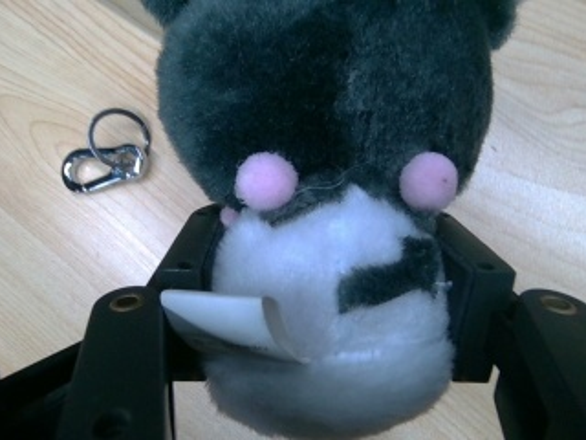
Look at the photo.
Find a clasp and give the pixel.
<103, 156>
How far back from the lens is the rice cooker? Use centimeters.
not in this picture
